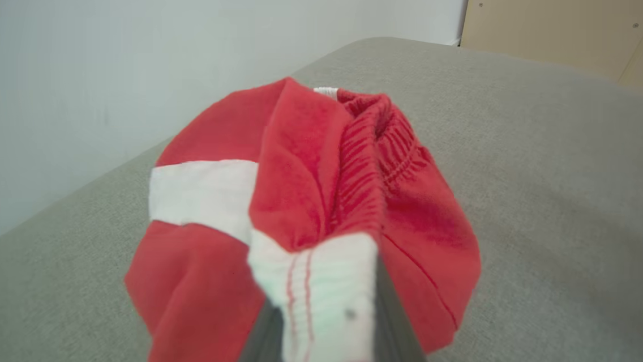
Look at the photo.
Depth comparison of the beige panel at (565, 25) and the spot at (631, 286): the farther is the beige panel at (565, 25).
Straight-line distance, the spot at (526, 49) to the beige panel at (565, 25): 176 mm.
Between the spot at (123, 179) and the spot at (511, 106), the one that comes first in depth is the spot at (123, 179).
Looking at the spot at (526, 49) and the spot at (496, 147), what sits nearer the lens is the spot at (496, 147).
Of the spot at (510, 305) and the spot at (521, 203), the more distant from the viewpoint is the spot at (521, 203).
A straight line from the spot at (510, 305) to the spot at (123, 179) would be 339 mm long.
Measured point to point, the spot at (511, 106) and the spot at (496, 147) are 102 mm apart.
